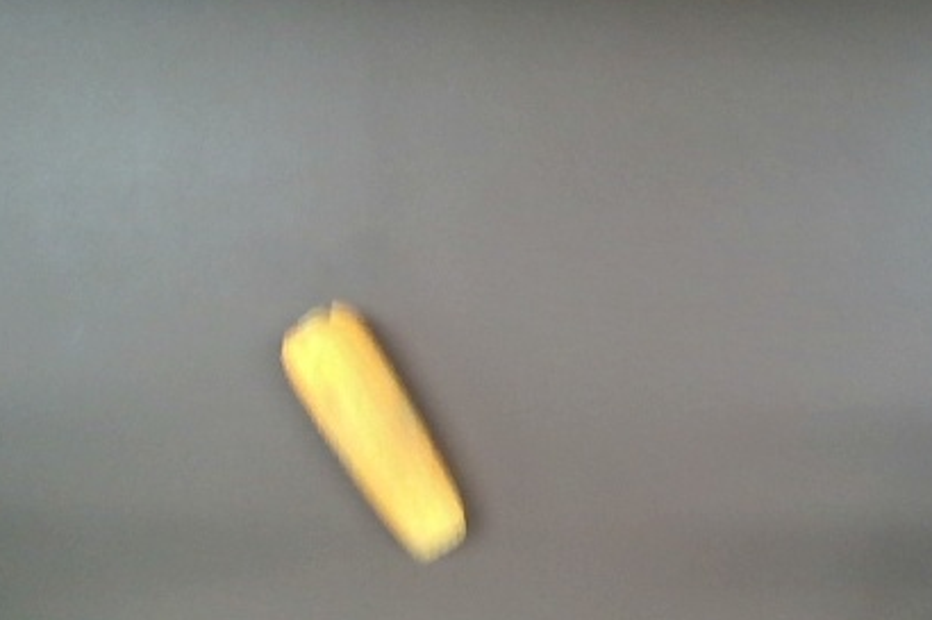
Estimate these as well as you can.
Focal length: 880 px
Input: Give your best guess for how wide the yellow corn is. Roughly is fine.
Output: The span of the yellow corn from edge to edge is 5 cm.
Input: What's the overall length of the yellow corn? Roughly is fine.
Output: The longest visible dimension of the yellow corn is 16 cm.
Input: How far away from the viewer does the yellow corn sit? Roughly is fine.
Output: The range from the camera to the yellow corn is 50 cm.
